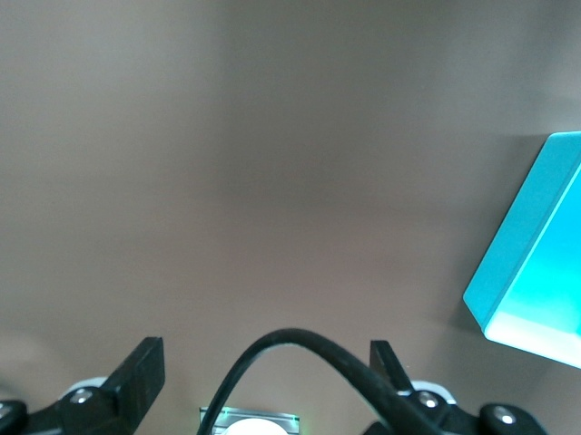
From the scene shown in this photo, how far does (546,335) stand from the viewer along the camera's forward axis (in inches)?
22.76

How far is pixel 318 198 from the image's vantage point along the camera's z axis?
556 millimetres

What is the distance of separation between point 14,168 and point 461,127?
2.281ft

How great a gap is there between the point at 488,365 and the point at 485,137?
41.9cm

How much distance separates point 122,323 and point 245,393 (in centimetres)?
26.9

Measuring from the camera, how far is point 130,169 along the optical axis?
1.803ft

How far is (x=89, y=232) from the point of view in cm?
58.4

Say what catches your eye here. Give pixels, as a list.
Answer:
- cable (309, 340)

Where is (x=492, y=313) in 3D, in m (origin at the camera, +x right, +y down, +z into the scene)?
(0.289, 0.137, 0.505)

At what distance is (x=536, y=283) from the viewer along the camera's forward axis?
22.95 inches

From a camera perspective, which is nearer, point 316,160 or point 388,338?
point 316,160

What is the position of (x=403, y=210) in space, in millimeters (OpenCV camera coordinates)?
(176, -13, 558)

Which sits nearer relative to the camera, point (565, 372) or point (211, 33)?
point (211, 33)

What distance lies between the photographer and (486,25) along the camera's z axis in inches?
18.66

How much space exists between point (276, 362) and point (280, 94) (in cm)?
47.0

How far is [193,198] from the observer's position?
561 mm

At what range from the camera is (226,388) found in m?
0.318
